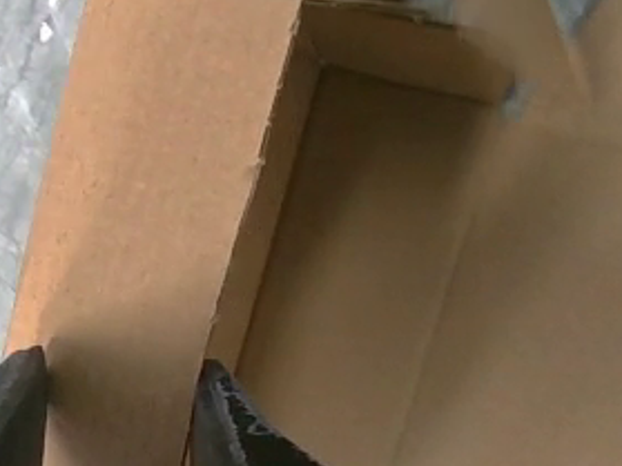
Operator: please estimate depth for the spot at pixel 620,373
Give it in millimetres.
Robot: 218 mm
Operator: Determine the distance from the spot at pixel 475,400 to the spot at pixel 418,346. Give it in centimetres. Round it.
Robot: 2 cm
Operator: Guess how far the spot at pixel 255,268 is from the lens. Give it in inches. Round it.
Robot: 9 in
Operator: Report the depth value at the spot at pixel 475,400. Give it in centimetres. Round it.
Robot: 22 cm
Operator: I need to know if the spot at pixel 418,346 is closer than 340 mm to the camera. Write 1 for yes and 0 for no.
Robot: 1
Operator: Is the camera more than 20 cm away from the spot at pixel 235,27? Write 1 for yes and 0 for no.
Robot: 0
